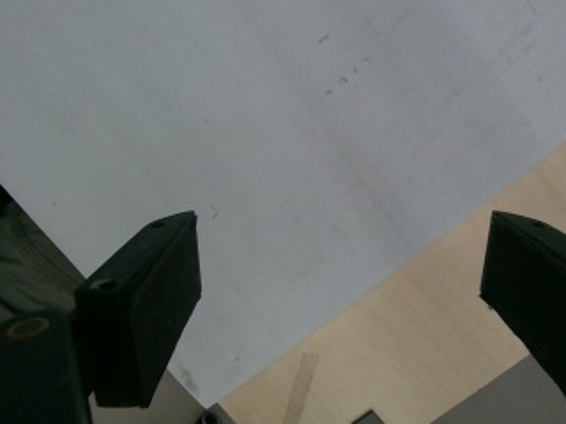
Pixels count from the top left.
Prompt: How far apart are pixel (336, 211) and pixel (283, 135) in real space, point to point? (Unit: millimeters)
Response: 58 mm.

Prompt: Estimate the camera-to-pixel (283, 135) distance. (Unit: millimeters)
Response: 241 mm.

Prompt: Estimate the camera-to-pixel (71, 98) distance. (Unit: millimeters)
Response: 251 mm.

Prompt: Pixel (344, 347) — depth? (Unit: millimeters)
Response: 273 mm.

